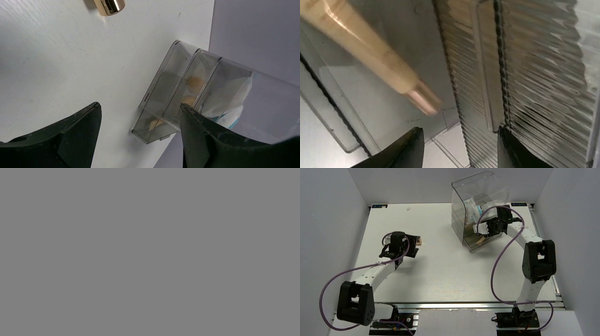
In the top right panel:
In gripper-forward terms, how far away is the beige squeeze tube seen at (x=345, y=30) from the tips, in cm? Depth-wise, along the approach, the beige squeeze tube seen at (x=345, y=30) lies in front of the fingers by 4.5 cm.
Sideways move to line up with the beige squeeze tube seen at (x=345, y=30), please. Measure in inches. Lining my fingers up with the beige squeeze tube seen at (x=345, y=30) takes a sideways move of 2.4 in left.
